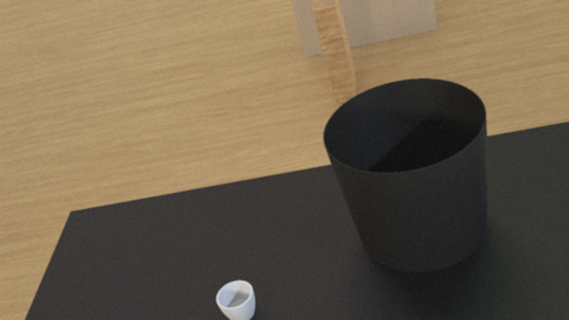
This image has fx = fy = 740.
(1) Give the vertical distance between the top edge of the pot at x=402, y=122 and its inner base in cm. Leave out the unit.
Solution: 16.9
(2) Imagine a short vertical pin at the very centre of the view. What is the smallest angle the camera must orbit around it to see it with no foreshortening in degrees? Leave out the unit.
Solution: 34
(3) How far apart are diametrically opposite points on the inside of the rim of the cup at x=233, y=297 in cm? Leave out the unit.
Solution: 4.4
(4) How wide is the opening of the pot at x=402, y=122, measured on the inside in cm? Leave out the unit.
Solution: 20.0
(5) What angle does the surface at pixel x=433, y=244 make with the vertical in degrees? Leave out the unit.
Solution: 5
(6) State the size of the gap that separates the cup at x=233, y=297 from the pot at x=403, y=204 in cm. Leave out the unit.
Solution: 15.9
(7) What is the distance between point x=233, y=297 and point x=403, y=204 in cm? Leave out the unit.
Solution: 26.9
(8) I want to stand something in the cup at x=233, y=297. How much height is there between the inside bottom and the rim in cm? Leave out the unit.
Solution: 2.7
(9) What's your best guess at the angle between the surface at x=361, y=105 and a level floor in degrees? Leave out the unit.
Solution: 87
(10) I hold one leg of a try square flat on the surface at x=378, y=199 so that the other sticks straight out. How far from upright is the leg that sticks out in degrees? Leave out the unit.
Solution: 86
